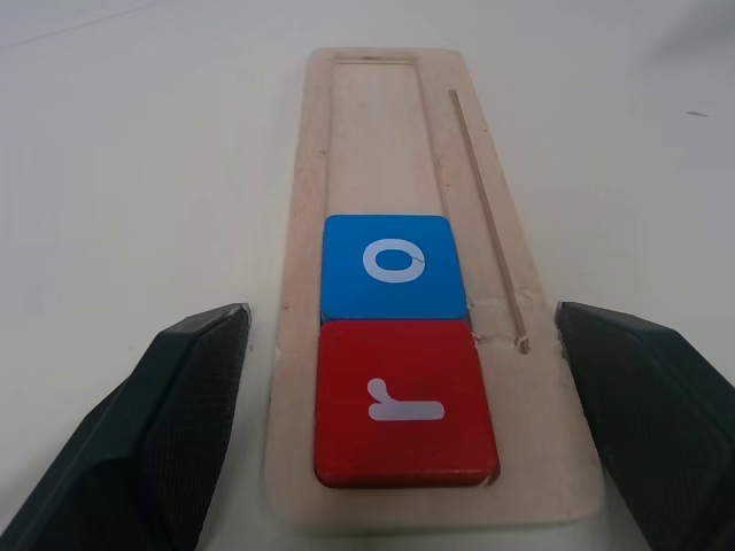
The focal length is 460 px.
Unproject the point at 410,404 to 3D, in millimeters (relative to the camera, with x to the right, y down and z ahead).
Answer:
(8, 23, 83)

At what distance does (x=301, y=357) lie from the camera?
93 mm

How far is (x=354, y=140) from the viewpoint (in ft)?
0.486

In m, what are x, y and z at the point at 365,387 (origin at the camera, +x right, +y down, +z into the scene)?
(0.000, 0.021, 0.084)

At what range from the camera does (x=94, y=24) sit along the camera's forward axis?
20.8cm

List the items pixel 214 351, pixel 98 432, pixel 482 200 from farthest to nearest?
pixel 482 200
pixel 214 351
pixel 98 432

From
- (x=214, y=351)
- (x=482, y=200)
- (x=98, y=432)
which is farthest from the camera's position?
(x=482, y=200)

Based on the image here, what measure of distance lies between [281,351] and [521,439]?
49 millimetres

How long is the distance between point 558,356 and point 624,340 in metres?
0.021

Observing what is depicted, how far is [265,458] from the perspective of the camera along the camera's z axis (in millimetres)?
81

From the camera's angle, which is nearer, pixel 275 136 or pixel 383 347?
pixel 383 347

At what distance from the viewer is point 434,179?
0.136m

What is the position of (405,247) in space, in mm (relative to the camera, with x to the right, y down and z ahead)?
(9, -7, 108)

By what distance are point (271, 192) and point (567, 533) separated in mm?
112

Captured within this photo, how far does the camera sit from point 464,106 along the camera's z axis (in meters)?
0.159

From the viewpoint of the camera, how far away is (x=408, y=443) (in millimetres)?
78

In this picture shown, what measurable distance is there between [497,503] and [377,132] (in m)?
0.115

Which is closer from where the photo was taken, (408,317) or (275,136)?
(408,317)

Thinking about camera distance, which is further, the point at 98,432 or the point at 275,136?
the point at 275,136

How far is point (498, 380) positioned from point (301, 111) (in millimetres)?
112

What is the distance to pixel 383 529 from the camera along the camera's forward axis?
7.5 centimetres

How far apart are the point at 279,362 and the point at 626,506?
70mm

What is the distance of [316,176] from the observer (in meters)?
0.133
